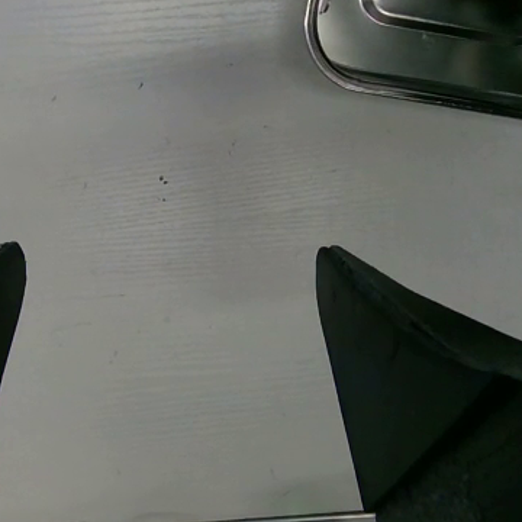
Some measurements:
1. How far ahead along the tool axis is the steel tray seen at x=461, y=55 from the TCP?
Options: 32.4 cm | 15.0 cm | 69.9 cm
15.0 cm
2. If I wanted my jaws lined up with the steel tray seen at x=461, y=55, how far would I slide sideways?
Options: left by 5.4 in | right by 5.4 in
right by 5.4 in
